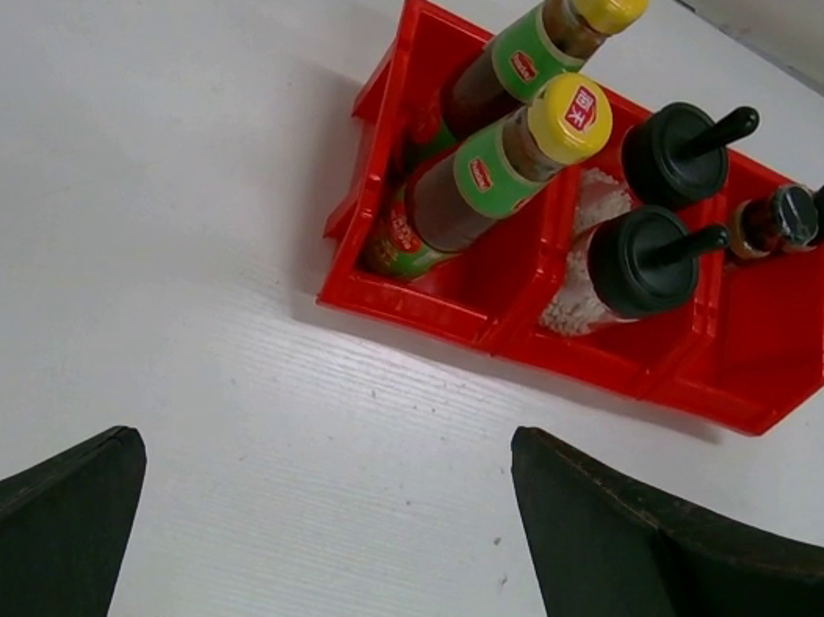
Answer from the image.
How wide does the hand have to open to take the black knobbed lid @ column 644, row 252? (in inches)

~2.5 in

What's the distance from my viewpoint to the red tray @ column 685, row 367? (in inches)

~16.0 in

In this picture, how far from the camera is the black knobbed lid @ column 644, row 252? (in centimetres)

~34.3 cm

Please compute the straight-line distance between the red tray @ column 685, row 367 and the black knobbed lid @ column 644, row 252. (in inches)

~4.3 in

